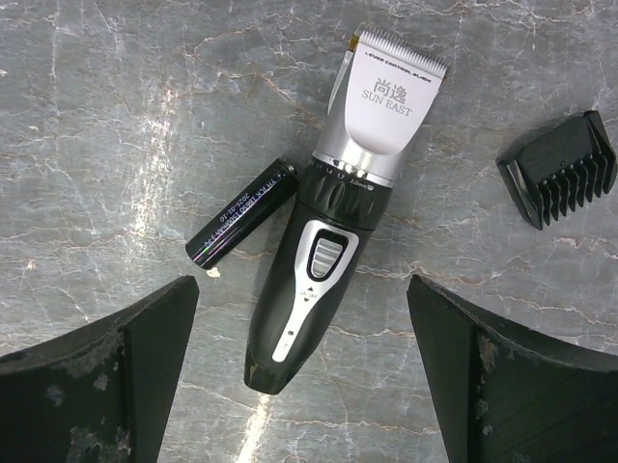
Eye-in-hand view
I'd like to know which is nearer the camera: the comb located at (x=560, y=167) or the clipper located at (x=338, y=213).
The clipper.

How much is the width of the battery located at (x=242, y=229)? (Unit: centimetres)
1.8 cm.

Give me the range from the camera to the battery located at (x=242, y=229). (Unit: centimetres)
18.3 cm.

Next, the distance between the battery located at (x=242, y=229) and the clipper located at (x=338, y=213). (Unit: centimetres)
5.1 cm.

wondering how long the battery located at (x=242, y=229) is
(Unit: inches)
2.6 in.

